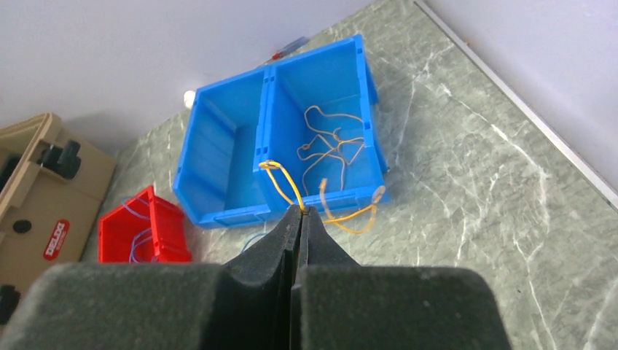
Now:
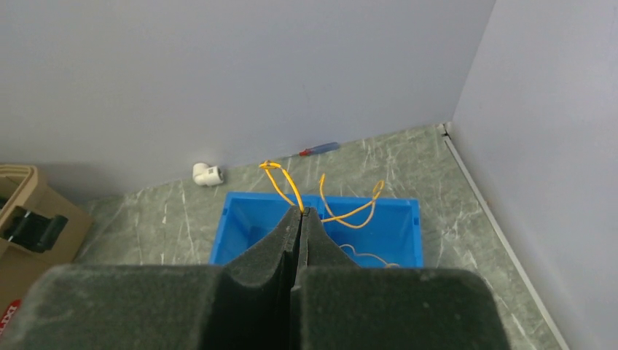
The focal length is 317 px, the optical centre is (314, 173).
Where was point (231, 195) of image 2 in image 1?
[199, 91]
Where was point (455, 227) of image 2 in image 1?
[426, 68]
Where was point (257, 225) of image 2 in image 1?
[242, 125]
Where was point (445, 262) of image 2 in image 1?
[418, 100]
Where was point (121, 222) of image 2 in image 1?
[137, 157]
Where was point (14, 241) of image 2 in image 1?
[45, 167]
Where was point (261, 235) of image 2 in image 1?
[245, 131]
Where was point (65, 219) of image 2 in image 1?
[78, 144]
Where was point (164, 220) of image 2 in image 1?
[168, 146]
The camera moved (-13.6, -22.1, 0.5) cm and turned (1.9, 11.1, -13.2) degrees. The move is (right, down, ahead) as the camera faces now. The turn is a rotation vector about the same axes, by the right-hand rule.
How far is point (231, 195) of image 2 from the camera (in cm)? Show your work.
Same point in image 1: (199, 91)
Lens distortion: small
Without the rotation = (199, 91) rotated by (-1.9, -11.1, 13.2) degrees = (149, 62)
Parallax in y = 62 - 195 = -133 px
Pixels from centre = 62 - 173 = -111 px
Depth = (focal length · move down - pixels from centre · move ahead) / parallax = (317 · (-22.1) - (-111) · 0.5) / (-133) = (-7005.7 - (-55.5)) / (-133) = -6950.2 / (-133) = 52.3 cm
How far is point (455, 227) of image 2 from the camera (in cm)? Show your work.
Same point in image 1: (426, 68)
Lens distortion: small
Without the rotation = (426, 68) rotated by (-1.9, -11.1, 13.2) degrees = (379, 104)
Parallax in y = 104 - 227 = -123 px
Pixels from centre = 104 - 173 = -69 px
Depth = (focal length · move down - pixels from centre · move ahead) / parallax = (317 · (-22.1) - (-69) · 0.5) / (-123) = (-7005.7 - (-34.5)) / (-123) = -6971.2 / (-123) = 56.7 cm
